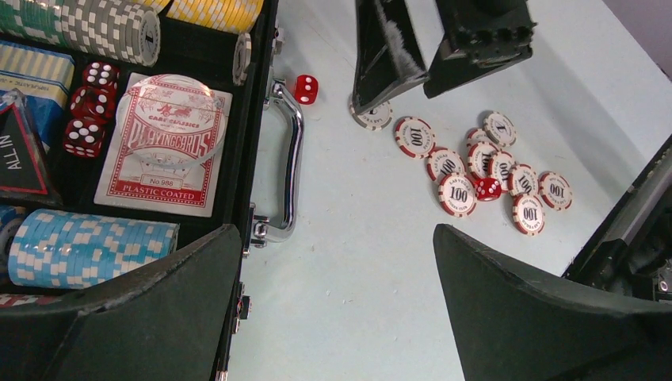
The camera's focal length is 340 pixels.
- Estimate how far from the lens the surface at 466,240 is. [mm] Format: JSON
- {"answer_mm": 117}
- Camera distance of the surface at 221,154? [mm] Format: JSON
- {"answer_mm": 224}
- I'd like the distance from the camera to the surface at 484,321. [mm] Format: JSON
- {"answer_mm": 98}
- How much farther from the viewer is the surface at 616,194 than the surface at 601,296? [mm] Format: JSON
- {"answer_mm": 303}
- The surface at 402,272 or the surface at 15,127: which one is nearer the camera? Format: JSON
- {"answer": "surface at 15,127"}
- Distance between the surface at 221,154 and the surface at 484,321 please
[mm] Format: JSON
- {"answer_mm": 184}
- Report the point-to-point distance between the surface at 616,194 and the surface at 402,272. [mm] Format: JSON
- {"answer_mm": 286}
